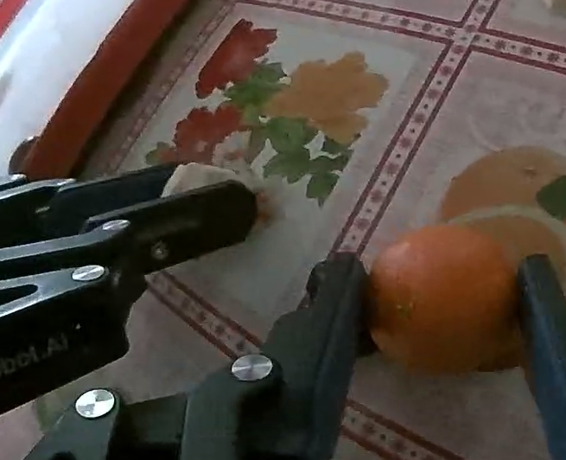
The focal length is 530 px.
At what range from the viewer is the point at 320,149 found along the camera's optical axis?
0.174 m

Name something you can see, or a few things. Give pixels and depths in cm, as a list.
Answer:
- orange (440,300): 10.6 cm

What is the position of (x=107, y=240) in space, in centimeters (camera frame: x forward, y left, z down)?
(12.2, 4.2, 0.4)

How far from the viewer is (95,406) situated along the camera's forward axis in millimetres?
82

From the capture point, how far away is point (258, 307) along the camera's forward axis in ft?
0.536

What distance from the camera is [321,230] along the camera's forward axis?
6.39 inches

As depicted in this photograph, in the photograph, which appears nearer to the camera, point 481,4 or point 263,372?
point 263,372

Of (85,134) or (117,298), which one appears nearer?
(117,298)

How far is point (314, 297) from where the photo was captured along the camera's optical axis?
0.108 m

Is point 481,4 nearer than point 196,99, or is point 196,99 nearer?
point 481,4

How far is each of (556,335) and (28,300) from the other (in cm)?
9.8

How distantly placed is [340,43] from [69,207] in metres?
0.113

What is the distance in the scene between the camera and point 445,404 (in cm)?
12.6

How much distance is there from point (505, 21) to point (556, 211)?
0.071 m

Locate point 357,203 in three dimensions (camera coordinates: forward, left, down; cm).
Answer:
(16.0, -2.2, -0.8)

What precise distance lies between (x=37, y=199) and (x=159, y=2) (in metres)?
0.113

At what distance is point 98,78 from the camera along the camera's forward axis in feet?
0.718

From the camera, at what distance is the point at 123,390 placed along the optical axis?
180mm
